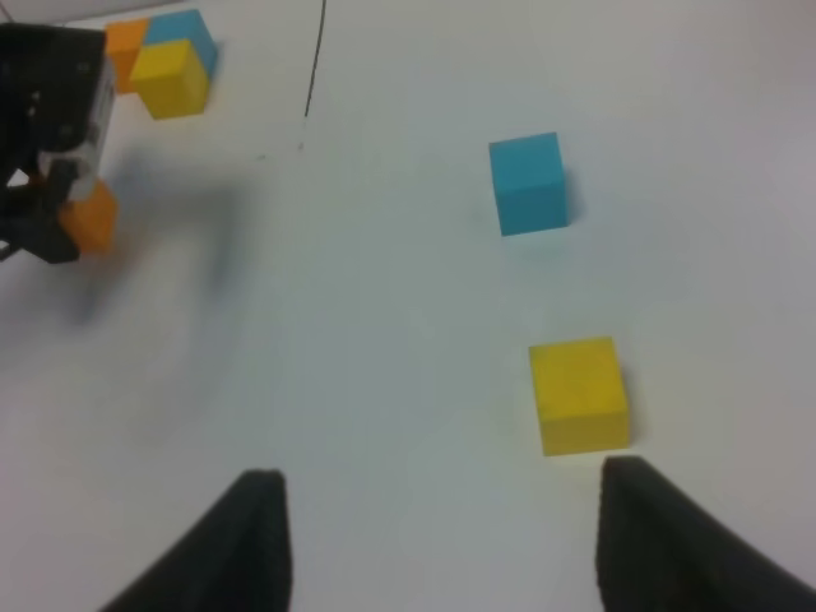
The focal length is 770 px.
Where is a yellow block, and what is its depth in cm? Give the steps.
Pixel: (576, 375)
Opposite edges: (573, 342), (588, 450)
Span in the image = sqrt((588 - 573)^2 + (450 - 342)^2) = 109 px
Physical span: about 5.1 cm
Distance = focal length * physical span / span in the image = 770 * 5.1 / 109 = 36.0 cm
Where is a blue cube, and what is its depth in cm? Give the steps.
Pixel: (525, 165)
Opposite edges: (522, 137), (536, 229)
Span in the image = sqrt((536 - 522)^2 + (229 - 137)^2) = 93 px
Physical span: about 5.4 cm
Distance = focal length * physical span / span in the image = 770 * 5.4 / 93 = 44.7 cm
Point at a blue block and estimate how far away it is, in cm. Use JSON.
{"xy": [174, 26], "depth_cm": 57.7}
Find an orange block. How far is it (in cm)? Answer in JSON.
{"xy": [86, 219], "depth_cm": 40.6}
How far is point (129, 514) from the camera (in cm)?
10.2
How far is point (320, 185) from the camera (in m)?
0.518
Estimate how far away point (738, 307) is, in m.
0.398
